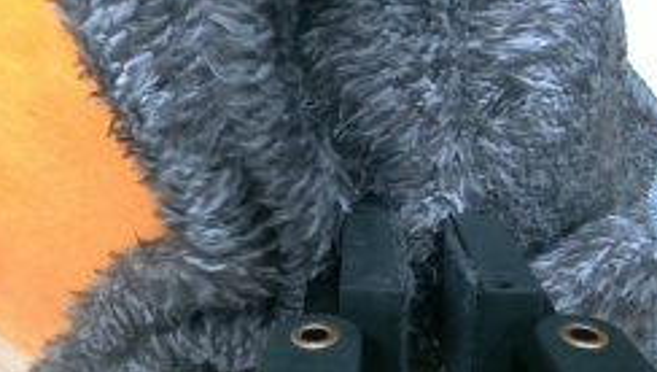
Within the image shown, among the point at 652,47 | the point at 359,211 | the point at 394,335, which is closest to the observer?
the point at 394,335

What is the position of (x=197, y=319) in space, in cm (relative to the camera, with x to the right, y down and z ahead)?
(-2.1, 2.2, 9.5)

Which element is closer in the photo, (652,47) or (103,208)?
(103,208)

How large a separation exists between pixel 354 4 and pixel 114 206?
0.06 meters

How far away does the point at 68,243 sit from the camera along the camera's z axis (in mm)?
126

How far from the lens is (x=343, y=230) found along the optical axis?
0.09 meters

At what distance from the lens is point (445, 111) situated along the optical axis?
0.10m

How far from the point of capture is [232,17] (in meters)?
0.09

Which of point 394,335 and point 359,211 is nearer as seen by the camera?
point 394,335

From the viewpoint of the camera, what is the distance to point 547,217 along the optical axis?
4.46 inches

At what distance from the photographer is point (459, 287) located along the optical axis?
0.275 feet

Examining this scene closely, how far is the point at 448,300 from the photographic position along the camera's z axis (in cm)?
8.9

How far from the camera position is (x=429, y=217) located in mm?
102

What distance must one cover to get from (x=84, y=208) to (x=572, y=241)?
0.10 meters

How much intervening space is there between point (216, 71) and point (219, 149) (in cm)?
1.1

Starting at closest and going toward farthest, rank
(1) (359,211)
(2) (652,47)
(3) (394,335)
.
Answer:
(3) (394,335) < (1) (359,211) < (2) (652,47)

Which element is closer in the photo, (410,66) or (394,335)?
(394,335)

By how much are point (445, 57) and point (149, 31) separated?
5.1 cm

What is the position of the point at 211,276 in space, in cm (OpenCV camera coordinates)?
(-1.8, 1.4, 9.1)

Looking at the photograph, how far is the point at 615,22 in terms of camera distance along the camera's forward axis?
0.12 metres

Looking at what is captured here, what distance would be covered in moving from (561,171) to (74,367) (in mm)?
95

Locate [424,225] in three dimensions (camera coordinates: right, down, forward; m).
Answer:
(0.017, 0.007, 0.102)

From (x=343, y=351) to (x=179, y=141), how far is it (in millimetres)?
41
